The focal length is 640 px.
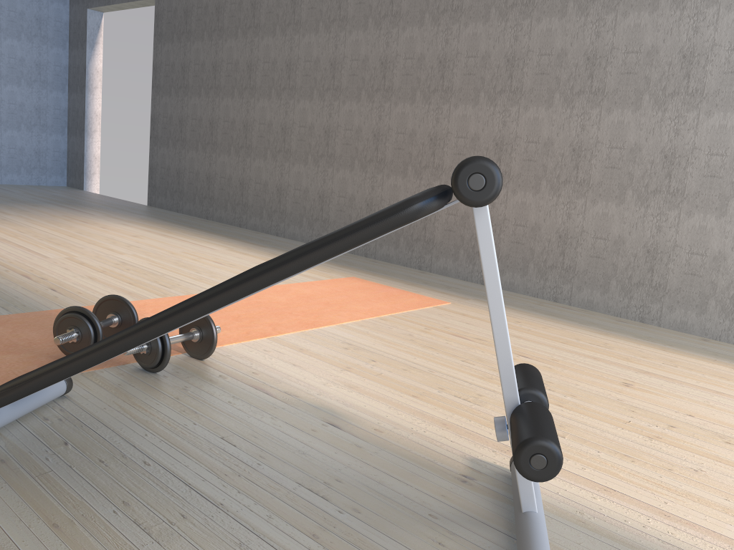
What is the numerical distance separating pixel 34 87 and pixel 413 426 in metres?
7.33

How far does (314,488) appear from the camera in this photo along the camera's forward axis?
141 centimetres

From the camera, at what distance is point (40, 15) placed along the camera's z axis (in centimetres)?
726

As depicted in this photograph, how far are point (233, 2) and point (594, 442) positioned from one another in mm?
4995

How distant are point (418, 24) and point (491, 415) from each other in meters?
3.13

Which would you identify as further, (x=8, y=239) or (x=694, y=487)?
(x=8, y=239)

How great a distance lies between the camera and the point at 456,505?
4.57 ft

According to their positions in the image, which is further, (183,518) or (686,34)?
(686,34)

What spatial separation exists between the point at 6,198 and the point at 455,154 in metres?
4.45

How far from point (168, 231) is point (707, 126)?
374 cm

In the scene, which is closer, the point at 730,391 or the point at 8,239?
the point at 730,391

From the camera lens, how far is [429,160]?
4.28 metres

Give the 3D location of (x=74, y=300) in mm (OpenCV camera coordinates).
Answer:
(-1253, 109, 2728)

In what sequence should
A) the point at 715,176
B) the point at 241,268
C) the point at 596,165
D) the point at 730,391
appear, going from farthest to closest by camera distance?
1. the point at 241,268
2. the point at 596,165
3. the point at 715,176
4. the point at 730,391

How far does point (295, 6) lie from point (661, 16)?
2821 mm

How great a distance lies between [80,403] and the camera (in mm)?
1713

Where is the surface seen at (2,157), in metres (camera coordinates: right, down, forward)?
(-4.16, -1.35, 7.25)

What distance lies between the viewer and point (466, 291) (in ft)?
12.5

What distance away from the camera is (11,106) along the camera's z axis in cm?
722

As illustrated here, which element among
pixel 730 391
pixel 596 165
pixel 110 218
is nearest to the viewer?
pixel 730 391

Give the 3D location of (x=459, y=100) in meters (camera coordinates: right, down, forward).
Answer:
(0.59, -1.12, 4.09)

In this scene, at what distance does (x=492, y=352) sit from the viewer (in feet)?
8.49

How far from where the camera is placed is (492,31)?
3900mm
